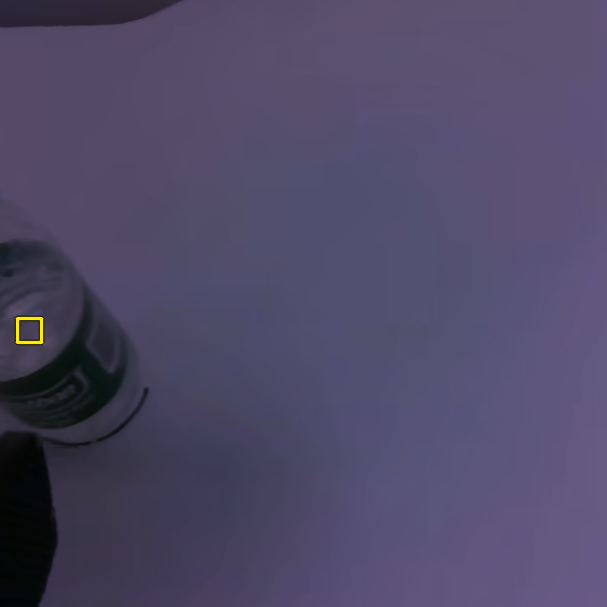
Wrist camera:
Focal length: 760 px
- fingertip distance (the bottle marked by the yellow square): 180 mm
